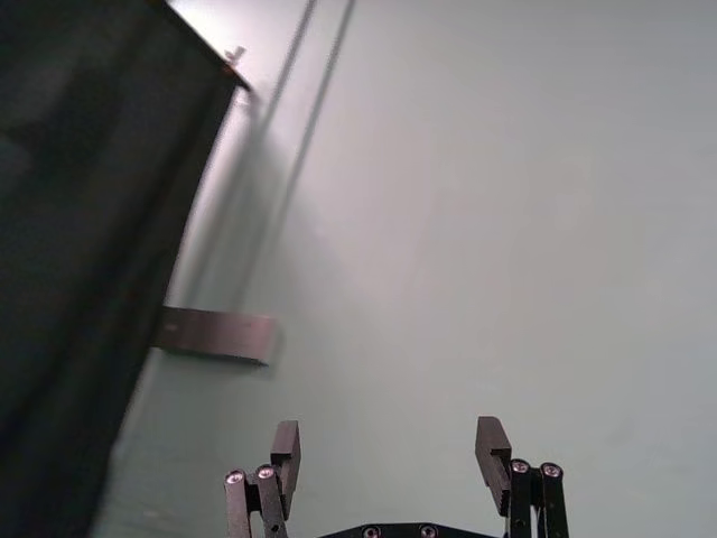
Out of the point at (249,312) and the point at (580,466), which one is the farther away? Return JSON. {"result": "point at (249,312)"}
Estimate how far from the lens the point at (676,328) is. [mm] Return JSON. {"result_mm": 642}
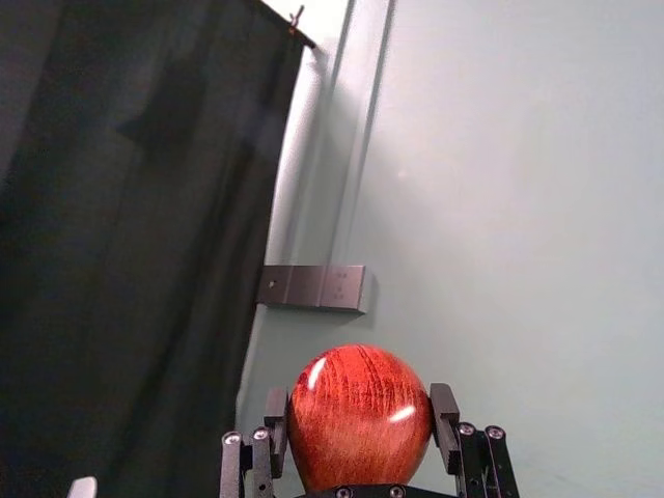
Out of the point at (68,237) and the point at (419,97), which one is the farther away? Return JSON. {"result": "point at (419,97)"}
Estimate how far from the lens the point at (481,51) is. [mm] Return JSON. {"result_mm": 809}
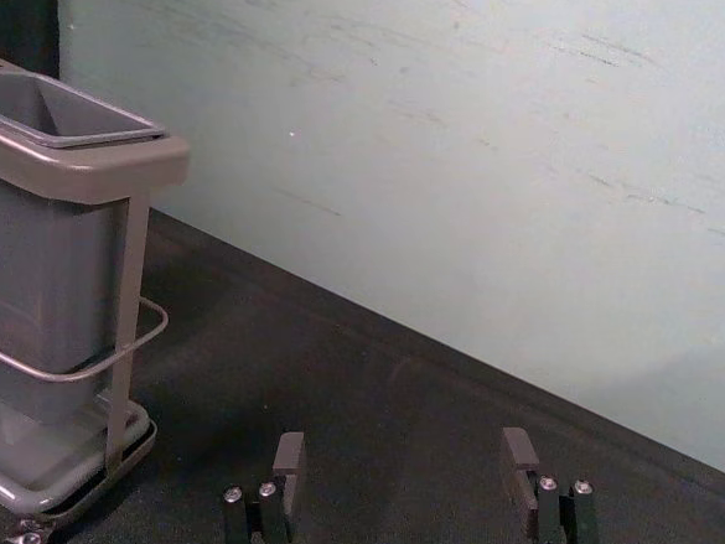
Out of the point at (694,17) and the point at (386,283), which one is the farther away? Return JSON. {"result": "point at (386,283)"}
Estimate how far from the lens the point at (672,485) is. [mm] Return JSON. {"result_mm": 359}
